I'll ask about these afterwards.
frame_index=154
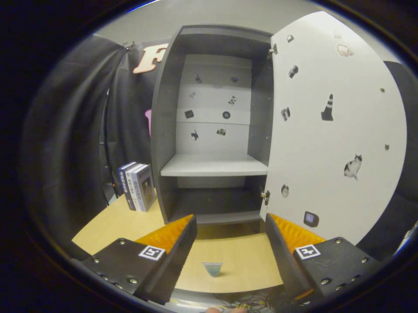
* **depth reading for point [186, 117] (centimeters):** 63.1
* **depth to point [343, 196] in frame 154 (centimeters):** 14.7
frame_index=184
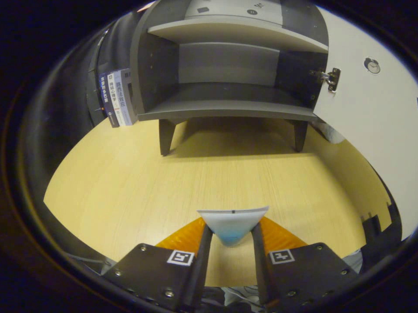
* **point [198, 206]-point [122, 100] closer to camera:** point [198, 206]
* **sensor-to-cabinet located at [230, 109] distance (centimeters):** 21.6
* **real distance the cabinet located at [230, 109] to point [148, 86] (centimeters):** 16.4
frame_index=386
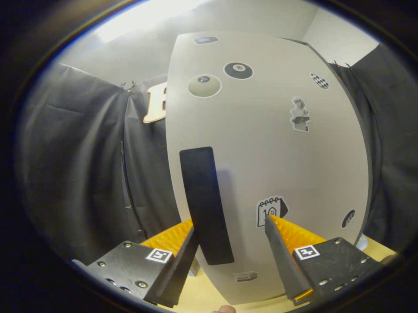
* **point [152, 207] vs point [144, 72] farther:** point [144, 72]
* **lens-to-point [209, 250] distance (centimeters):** 11.1
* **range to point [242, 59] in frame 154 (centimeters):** 57.9
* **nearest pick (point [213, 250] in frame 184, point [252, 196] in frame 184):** point [213, 250] in frame 184
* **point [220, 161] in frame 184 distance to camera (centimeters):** 30.3
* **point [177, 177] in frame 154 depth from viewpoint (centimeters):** 65.2
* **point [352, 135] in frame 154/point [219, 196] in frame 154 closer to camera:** point [352, 135] in frame 154
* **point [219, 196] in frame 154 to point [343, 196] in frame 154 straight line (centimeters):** 48.4
